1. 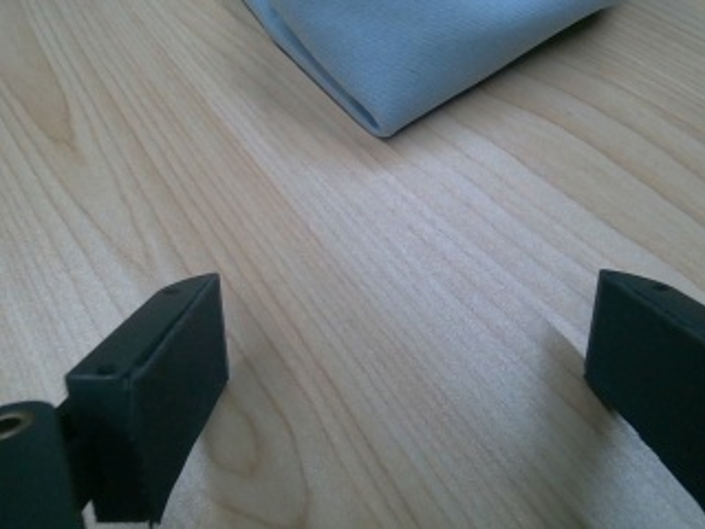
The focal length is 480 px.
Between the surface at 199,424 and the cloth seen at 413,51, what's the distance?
The 3D distance between the surface at 199,424 and the cloth seen at 413,51 comes to 9.7 centimetres.

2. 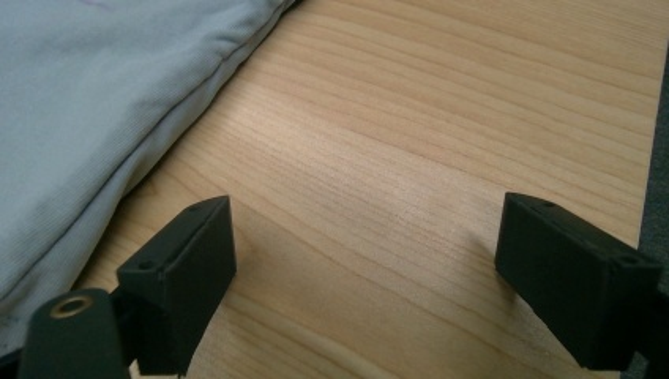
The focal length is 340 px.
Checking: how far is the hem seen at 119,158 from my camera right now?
The scene depth at the hem seen at 119,158 is 10.8 centimetres.

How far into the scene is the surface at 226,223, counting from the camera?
Along the camera's viewing axis, the surface at 226,223 is 8.3 centimetres out.

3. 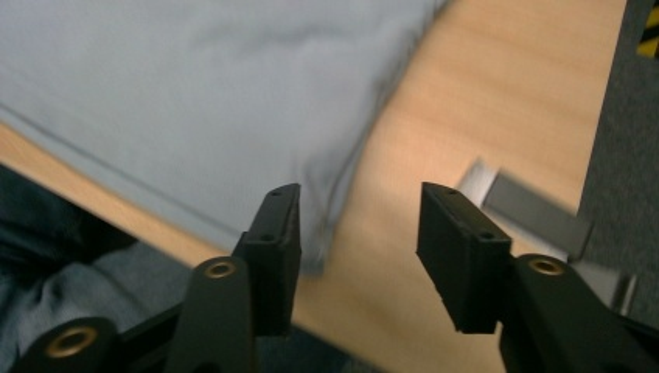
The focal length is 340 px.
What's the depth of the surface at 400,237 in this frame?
Relative to the camera, the surface at 400,237 sits at a depth of 14.5 centimetres.

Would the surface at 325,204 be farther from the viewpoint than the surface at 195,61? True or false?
False.

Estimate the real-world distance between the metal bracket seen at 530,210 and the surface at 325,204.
In the real scene, the metal bracket seen at 530,210 and the surface at 325,204 are separated by 9.2 centimetres, point to point.

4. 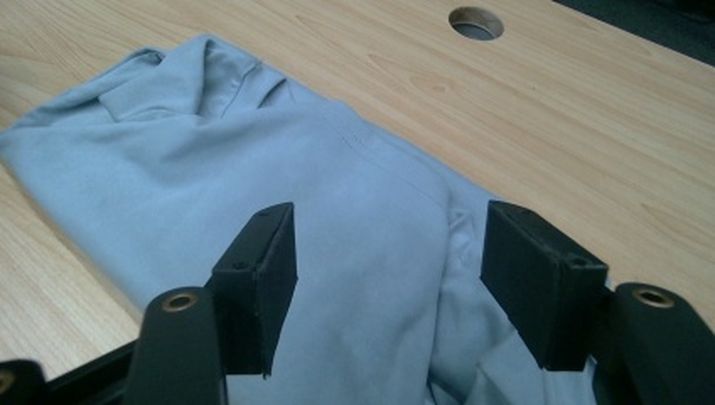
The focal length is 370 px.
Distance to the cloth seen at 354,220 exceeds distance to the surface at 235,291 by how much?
From the viewpoint, the cloth seen at 354,220 is farther than the surface at 235,291 by approximately 14.1 centimetres.

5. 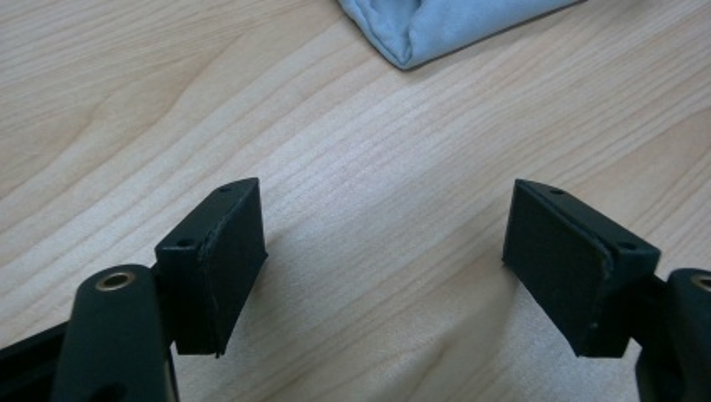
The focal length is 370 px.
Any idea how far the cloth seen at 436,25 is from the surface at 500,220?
A string stretched from the cloth seen at 436,25 to the surface at 500,220 would measure 7.8 centimetres.

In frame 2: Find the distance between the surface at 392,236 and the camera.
In camera coordinates, the surface at 392,236 has a depth of 10.7 centimetres.

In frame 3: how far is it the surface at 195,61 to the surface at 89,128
Measured in 3D, the distance from the surface at 195,61 to the surface at 89,128 is 5.9 centimetres.

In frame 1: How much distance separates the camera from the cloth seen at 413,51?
The z-distance from the camera to the cloth seen at 413,51 is 11.8 centimetres.

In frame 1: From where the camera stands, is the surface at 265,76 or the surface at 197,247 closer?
Of the surface at 197,247 and the surface at 265,76, the one nearer the lens is the surface at 197,247.

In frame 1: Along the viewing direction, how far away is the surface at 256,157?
Along the camera's viewing axis, the surface at 256,157 is 12.9 centimetres out.

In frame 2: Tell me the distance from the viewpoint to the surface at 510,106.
From the lens, the surface at 510,106 is about 12.9 centimetres away.

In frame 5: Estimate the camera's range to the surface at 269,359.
The surface at 269,359 appears at a camera distance of 9.1 centimetres.

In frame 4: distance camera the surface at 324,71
The camera is separated from the surface at 324,71 by 27.6 centimetres.

